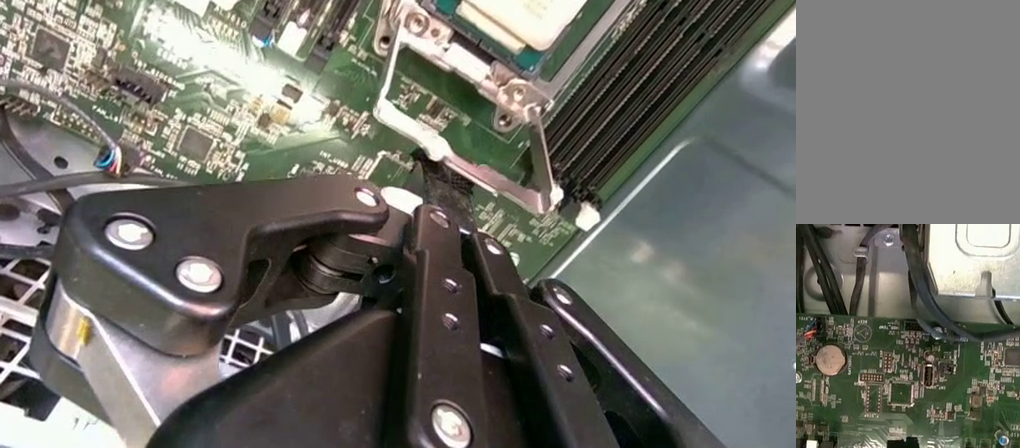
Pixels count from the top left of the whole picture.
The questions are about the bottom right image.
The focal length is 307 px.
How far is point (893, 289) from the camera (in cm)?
22.1
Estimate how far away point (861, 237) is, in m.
0.23
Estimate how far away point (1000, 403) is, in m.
0.20
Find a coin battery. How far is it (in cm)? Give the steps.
Location: (830, 359)
Endpoints: (819, 370), (841, 348)
Size in pixels = √((841 - 819)² + (370 - 348)²) = 31 px
True size ≈ 2.1 cm
Distance = focal length × true size / size in pixels = 307 × 2.1 / 31 = 20.8 cm
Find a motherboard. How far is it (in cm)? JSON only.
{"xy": [949, 369], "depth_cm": 20.2}
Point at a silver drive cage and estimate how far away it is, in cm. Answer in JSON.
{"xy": [987, 224], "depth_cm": 12.4}
